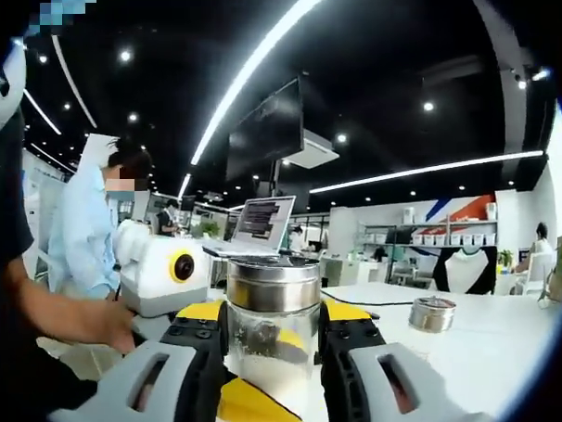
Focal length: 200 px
In this image, which is closer: the surface at column 156, row 314 or the surface at column 240, row 367? Answer: The surface at column 240, row 367
How long would a straight line from the surface at column 425, row 177 to the surface at column 240, row 367 be? Answer: 537.0 centimetres
what is distance of the surface at column 136, row 320 to the camera Answer: 9.9 centimetres
Which is at less depth: the surface at column 245, row 211 or the surface at column 134, row 83? Answer: The surface at column 245, row 211
Quick one: depth of the surface at column 189, row 204? Answer: 399.9 centimetres
How much distance separates the camera from the surface at column 425, row 177? Answer: 389.7 centimetres
How far apart, point to point, are the surface at column 134, row 83 and the surface at column 156, row 314? Answer: 392.9 centimetres
